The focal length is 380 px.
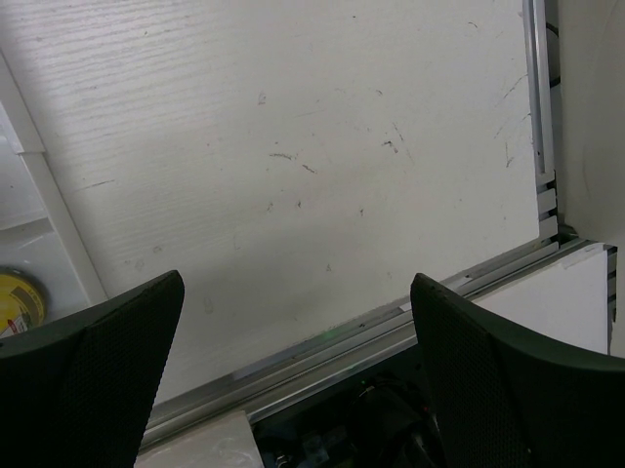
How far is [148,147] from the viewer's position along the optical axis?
0.23 meters

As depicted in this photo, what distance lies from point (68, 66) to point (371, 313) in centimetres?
26.7

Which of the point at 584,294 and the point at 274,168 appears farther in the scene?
the point at 584,294

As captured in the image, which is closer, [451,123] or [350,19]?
[350,19]

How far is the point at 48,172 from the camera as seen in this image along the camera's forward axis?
212 millimetres

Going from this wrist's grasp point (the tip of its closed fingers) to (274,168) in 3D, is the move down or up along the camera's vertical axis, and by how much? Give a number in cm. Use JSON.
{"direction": "up", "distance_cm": 6.6}

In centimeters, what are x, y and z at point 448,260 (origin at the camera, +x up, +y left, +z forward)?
(-1.8, -11.9, 33.6)

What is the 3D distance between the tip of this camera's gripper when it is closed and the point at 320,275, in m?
0.14

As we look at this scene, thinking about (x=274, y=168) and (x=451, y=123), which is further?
(x=451, y=123)

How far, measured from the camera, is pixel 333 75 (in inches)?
10.42

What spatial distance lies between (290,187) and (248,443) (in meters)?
0.20

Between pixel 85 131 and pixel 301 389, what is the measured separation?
238 millimetres

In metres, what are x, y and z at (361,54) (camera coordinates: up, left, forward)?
(0.131, -0.035, 0.269)

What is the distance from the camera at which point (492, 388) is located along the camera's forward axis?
0.08m

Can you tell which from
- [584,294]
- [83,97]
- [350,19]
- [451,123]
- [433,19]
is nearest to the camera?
[83,97]

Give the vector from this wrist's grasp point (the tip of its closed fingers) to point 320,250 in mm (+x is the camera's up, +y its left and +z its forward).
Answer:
(9, -12, 140)

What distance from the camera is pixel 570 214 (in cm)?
41.5

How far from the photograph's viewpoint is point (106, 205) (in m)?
0.23

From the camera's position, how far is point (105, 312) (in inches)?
3.94

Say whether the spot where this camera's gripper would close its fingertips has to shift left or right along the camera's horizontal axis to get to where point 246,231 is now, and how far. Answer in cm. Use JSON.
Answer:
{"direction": "left", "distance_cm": 4.0}

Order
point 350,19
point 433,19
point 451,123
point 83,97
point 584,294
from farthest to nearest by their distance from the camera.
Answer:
point 584,294, point 451,123, point 433,19, point 350,19, point 83,97

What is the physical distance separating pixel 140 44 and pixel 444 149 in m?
0.23

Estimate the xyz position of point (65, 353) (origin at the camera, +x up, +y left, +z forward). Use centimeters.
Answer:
(-2.4, 5.2, 7.9)

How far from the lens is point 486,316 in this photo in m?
0.10

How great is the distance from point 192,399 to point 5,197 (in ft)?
0.59

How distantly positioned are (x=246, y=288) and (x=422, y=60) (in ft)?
0.70

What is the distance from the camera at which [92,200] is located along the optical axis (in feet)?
0.75
